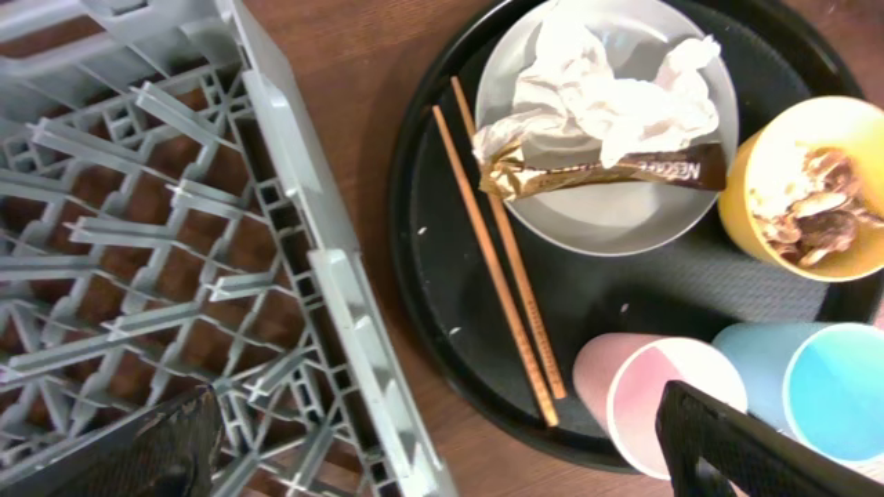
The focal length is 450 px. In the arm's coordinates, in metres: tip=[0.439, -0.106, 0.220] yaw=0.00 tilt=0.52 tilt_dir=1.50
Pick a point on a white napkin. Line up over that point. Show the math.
White napkin: at (582, 108)
Where the gripper would land: (429, 317)
Gap right in the image ~ 0.090 m
Gap up in the image ~ 0.130 m
Image right, in the arm's axes = (cos(yaw), sin(yaw)) = (cos(0.00), sin(0.00)) = (1.000, 0.000)
Image up, in the arm's axes = (-sin(yaw), cos(yaw)) = (0.000, 1.000)
Move = gap right * image right + gap up * image up = 0.090 * (1.000, 0.000) + 0.130 * (0.000, 1.000) = (0.090, 0.130) m
Target = tip + move = (0.439, -0.106) + (0.090, 0.130) = (0.529, 0.024) m
Distance to move = sqrt(0.090**2 + 0.130**2) = 0.158 m
Lined up to begin with (within 0.02 m)? 0.158 >= 0.02, so no
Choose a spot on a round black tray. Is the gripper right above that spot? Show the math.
Round black tray: at (692, 285)
Where the gripper would land: (429, 317)
Gap right in the image ~ 0.194 m
Gap up in the image ~ 0.023 m
Image right, in the arm's axes = (cos(yaw), sin(yaw)) = (cos(0.00), sin(0.00)) = (1.000, 0.000)
Image up, in the arm's axes = (-sin(yaw), cos(yaw)) = (0.000, 1.000)
Move = gap right * image right + gap up * image up = 0.194 * (1.000, 0.000) + 0.023 * (0.000, 1.000) = (0.194, 0.023) m
Target = tip + move = (0.439, -0.106) + (0.194, 0.023) = (0.633, -0.083) m
Distance to move = sqrt(0.194**2 + 0.023**2) = 0.195 m
Lined up (within 0.02 m)? 0.195 >= 0.02, so no
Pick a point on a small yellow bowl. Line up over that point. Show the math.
Small yellow bowl: at (830, 122)
Where the gripper would land: (429, 317)
Gap right in the image ~ 0.271 m
Gap up in the image ~ 0.135 m
Image right, in the arm's axes = (cos(yaw), sin(yaw)) = (cos(0.00), sin(0.00)) = (1.000, 0.000)
Image up, in the arm's axes = (-sin(yaw), cos(yaw)) = (0.000, 1.000)
Move = gap right * image right + gap up * image up = 0.271 * (1.000, 0.000) + 0.135 * (0.000, 1.000) = (0.271, 0.135) m
Target = tip + move = (0.439, -0.106) + (0.271, 0.135) = (0.710, 0.029) m
Distance to move = sqrt(0.271**2 + 0.135**2) = 0.303 m
Lined up to begin with (within 0.02 m)? 0.303 >= 0.02, so no
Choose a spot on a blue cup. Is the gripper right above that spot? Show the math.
Blue cup: at (808, 365)
Where the gripper would land: (429, 317)
Gap right in the image ~ 0.246 m
Gap up in the image ~ -0.028 m
Image right, in the arm's axes = (cos(yaw), sin(yaw)) = (cos(0.00), sin(0.00)) = (1.000, 0.000)
Image up, in the arm's axes = (-sin(yaw), cos(yaw)) = (0.000, 1.000)
Move = gap right * image right + gap up * image up = 0.246 * (1.000, 0.000) + (-0.028) * (0.000, 1.000) = (0.246, -0.028) m
Target = tip + move = (0.439, -0.106) + (0.246, -0.028) = (0.685, -0.134) m
Distance to move = sqrt(0.246**2 + (-0.028)**2) = 0.248 m
Lined up (within 0.02 m)? 0.248 >= 0.02, so no
